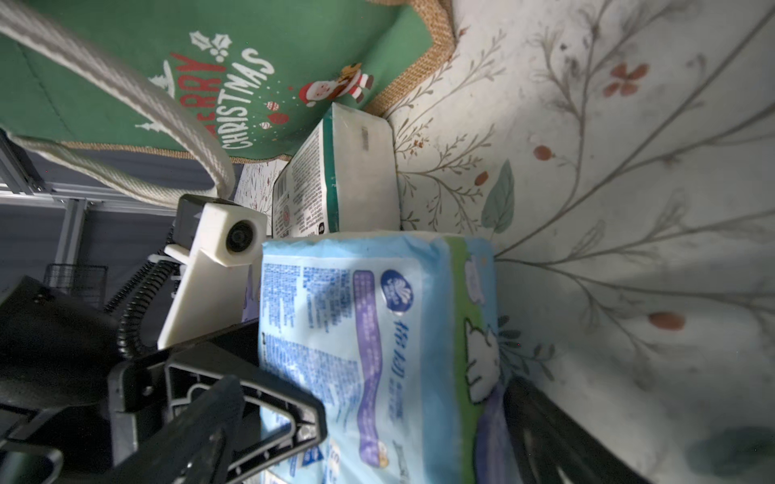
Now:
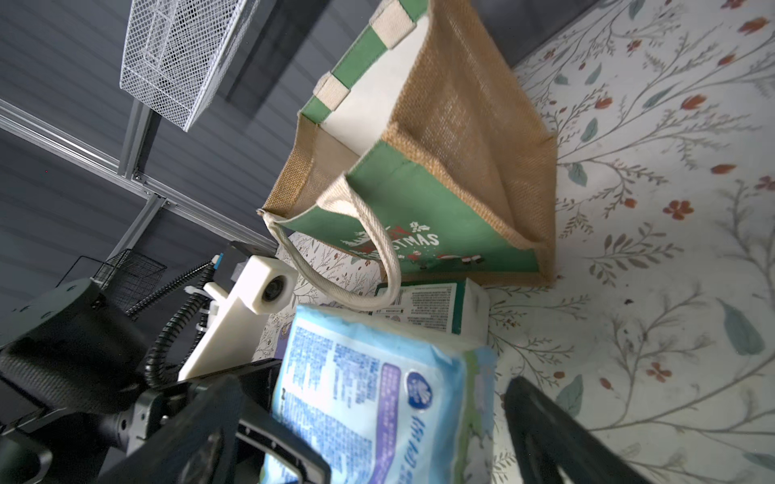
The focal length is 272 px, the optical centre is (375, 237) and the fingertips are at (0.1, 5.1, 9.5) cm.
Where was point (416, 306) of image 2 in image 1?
[296, 180]
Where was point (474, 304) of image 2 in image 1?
[359, 139]
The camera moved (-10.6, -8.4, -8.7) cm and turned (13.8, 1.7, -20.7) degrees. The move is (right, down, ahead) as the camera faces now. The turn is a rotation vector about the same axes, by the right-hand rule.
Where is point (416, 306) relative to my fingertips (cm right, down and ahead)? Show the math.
Same point in image 1: (296, 180)
Lens distortion: small
Corrected for the turn = (296, 180) rotated by (-13.8, -1.7, 20.7) degrees = (303, 220)
Disparity in x = 303 − 416 = -113 px
Pixels from centre = 303 − 375 = -72 px
Depth = (focal length × move right − pixels from centre × move ahead) ÷ disparity = (272 × (-10.6) − (-72) × (-8.7)) ÷ (-113) = (-2883.2 − 626.4) ÷ (-113) = -3509.6 ÷ (-113) = 31.1 cm
Right of the camera ≈ 4.7 cm
Down from the camera ≈ 7.3 cm
Offset = (right, down, depth) − fingertips = (4.7, 7.3, 31.1) − (0.1, 5.1, 9.5) = (4.6, 2.2, 21.6) cm
Between the fingers? no
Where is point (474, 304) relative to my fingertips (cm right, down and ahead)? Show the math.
Same point in image 1: (359, 139)
Lens distortion: small
Corrected for the turn = (359, 139) rotated by (-13.8, -1.7, 20.7) degrees = (375, 206)
Disparity in x = 375 − 474 = -99 px
Pixels from centre = 375 − 375 = 0 px
Depth = (focal length × move right − pixels from centre × move ahead) ÷ disparity = (272 × (-10.6) − 0 × (-8.7)) ÷ (-99) = (-2883.2 − 0) ÷ (-99) = -2883.2 ÷ (-99) = 29.1 cm
Right of the camera ≈ 10.6 cm
Down from the camera ≈ 6.7 cm
Offset = (right, down, depth) − fingertips = (10.6, 6.7, 29.1) − (0.1, 5.1, 9.5) = (10.5, 1.6, 19.6) cm
Between the fingers? no
